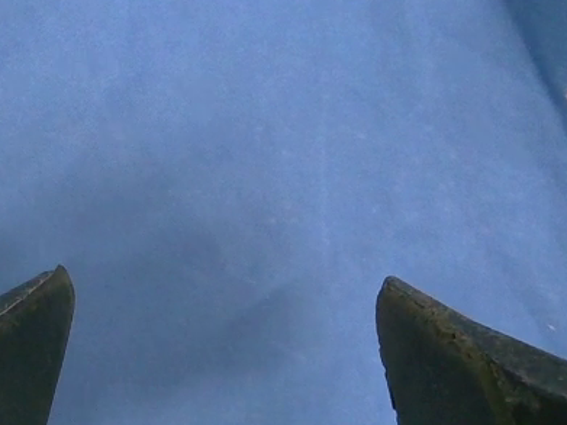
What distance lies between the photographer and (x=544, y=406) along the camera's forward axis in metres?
0.073

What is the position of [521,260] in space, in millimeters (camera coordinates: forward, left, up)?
(210, -84, -17)

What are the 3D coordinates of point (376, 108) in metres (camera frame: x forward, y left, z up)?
(0.205, -0.032, 0.037)

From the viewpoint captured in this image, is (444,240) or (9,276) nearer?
(9,276)

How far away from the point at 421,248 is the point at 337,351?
48 mm

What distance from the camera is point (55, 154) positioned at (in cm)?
18.7

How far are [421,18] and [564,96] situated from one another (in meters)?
0.053

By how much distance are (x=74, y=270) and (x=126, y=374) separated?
42mm

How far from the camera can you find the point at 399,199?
0.208 meters

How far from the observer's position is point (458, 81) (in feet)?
0.668

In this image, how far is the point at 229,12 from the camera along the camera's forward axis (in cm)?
19.4

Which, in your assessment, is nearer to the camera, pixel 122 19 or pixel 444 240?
pixel 122 19

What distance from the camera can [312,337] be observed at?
0.208 meters

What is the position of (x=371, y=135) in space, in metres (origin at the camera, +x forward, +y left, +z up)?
(0.205, -0.031, 0.027)

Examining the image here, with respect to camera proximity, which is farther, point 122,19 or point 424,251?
point 424,251

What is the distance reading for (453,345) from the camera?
0.100 metres

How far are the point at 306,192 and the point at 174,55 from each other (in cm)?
6.6

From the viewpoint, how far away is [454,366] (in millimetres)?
99

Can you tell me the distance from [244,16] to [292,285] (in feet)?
0.312

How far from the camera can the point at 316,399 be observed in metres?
0.213

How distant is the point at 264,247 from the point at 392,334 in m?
0.075
